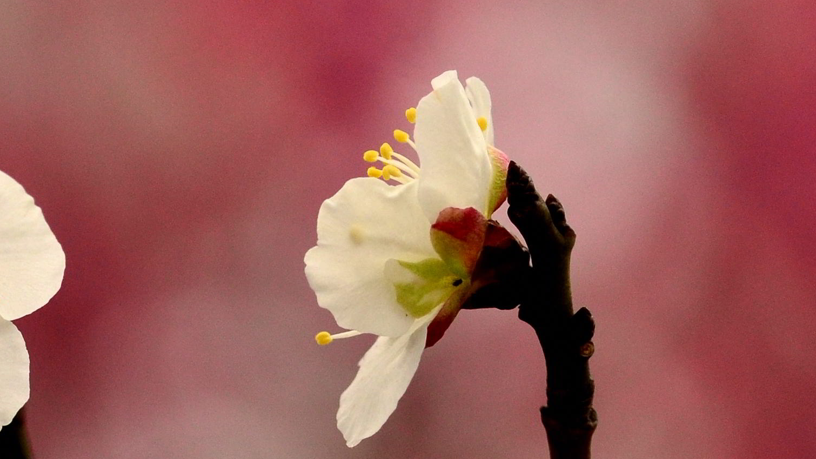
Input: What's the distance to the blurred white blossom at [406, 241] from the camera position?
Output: 5.4 inches
